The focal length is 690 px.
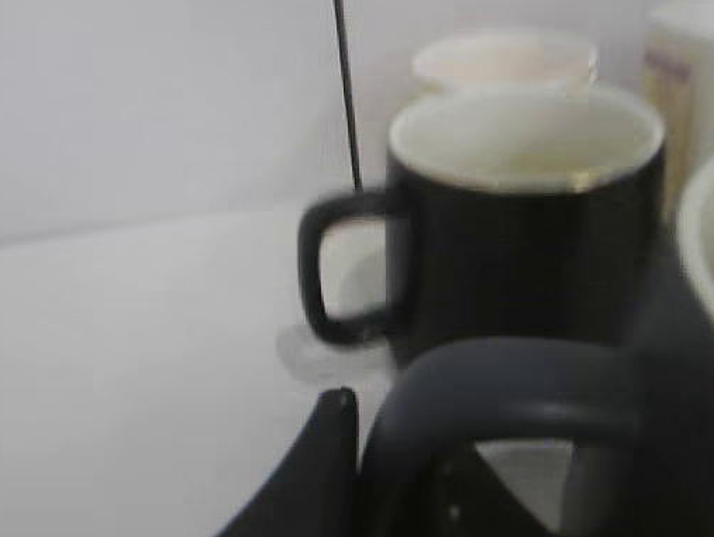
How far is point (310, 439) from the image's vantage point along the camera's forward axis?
9.8 centimetres

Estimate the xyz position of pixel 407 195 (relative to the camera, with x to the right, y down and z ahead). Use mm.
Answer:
(15, -21, 198)

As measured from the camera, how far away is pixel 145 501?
0.684 ft

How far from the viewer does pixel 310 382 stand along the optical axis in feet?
0.81

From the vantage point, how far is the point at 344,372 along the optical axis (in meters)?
0.25

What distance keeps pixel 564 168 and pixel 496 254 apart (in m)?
0.07

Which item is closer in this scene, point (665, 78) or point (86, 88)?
point (665, 78)

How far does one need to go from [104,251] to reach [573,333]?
0.766 ft

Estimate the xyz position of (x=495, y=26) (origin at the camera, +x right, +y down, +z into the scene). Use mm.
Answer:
(69, -120, 343)

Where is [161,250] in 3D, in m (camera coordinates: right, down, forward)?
(-0.094, -0.009, 0.335)

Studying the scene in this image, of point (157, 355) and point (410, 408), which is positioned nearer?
point (410, 408)

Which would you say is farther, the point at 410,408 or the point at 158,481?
the point at 158,481

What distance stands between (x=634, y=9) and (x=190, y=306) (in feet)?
0.87

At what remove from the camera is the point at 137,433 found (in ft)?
0.76

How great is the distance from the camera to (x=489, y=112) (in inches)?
9.40

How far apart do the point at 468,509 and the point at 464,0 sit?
300 millimetres

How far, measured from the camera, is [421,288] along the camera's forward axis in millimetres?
208

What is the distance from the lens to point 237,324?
27.8 cm

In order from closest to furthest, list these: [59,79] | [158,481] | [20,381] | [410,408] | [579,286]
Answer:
[410,408] < [579,286] < [158,481] < [20,381] < [59,79]

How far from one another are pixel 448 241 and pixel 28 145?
23.6cm

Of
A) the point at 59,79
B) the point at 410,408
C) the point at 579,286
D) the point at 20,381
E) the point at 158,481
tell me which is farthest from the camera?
the point at 59,79

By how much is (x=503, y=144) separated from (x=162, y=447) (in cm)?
15.4

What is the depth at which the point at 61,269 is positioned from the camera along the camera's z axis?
0.33 m
